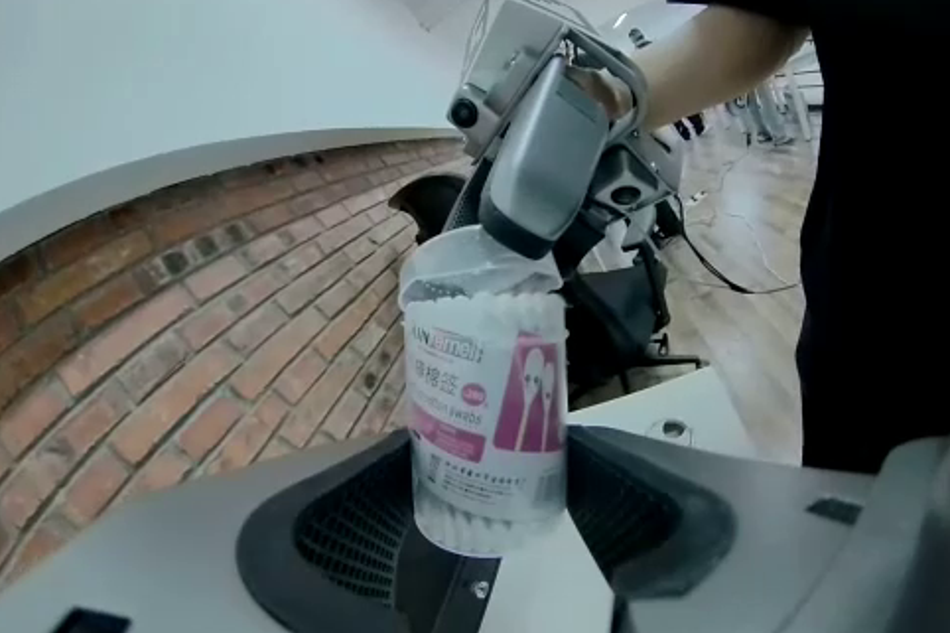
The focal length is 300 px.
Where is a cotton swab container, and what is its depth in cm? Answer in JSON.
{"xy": [485, 328], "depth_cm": 7.3}
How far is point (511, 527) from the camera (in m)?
0.073
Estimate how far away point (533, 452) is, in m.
0.075
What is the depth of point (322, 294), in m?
0.603
